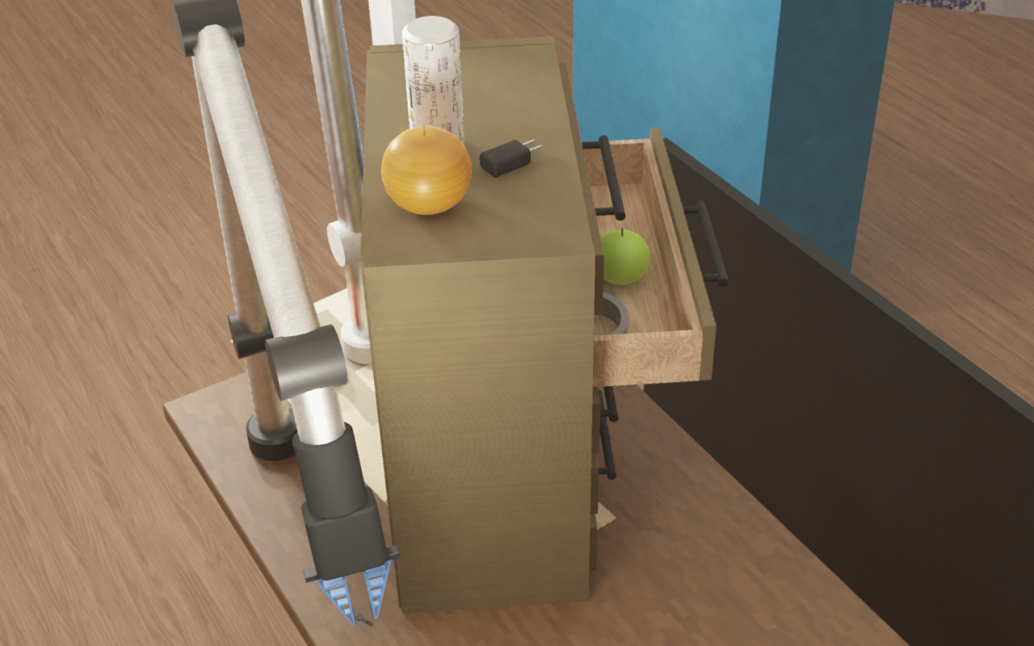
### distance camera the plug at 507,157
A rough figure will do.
1.4 m

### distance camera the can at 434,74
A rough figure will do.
1.3 m

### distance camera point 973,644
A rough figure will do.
1.8 m

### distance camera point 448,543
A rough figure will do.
1.5 m

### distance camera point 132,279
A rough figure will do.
3.1 m

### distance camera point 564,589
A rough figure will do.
1.5 m

